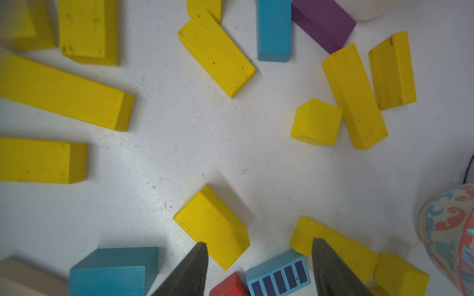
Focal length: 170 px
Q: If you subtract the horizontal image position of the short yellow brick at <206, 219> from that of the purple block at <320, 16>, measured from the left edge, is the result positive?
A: yes
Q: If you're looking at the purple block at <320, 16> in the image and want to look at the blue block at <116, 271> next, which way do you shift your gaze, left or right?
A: left
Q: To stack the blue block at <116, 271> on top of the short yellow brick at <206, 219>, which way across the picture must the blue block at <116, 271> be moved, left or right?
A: right
